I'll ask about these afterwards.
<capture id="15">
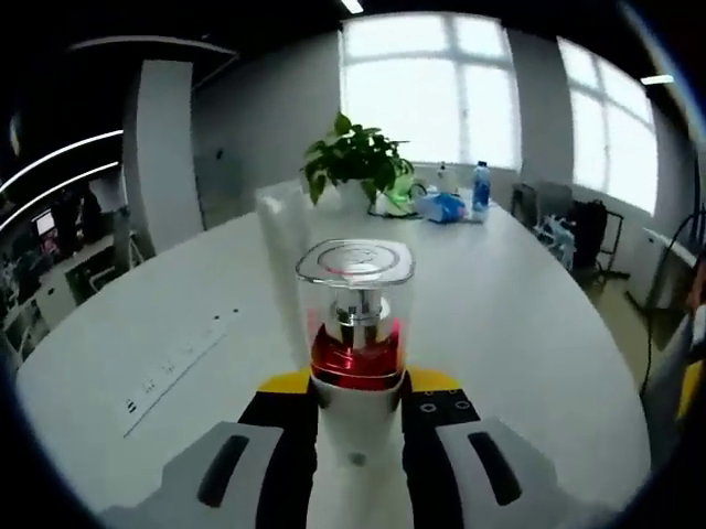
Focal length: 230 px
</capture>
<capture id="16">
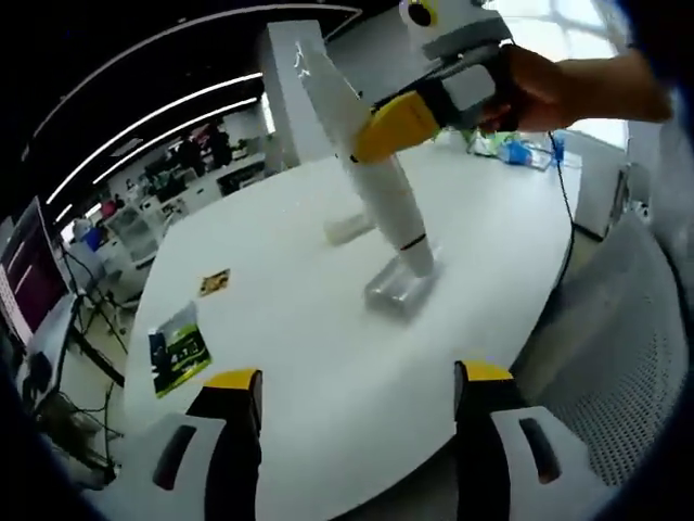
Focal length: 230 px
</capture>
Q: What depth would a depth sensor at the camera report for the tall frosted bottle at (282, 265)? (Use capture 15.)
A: The picture puts the tall frosted bottle at (282, 265) at a depth of 12.7 centimeters.
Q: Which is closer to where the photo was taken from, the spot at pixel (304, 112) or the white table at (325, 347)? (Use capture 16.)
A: In the comparison between the spot at pixel (304, 112) and the white table at (325, 347), the closer to the camera is the white table at (325, 347).
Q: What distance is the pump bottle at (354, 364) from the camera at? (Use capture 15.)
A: The depth of the pump bottle at (354, 364) is 8.2 centimeters.
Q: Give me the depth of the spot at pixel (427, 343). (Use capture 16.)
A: The distance from the camera to the spot at pixel (427, 343) is 21.8 centimeters.
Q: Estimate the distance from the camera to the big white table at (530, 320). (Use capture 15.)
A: The camera depth at the big white table at (530, 320) is 26.0 centimeters.
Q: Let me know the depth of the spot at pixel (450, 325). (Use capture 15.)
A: The camera depth at the spot at pixel (450, 325) is 27.7 centimeters.
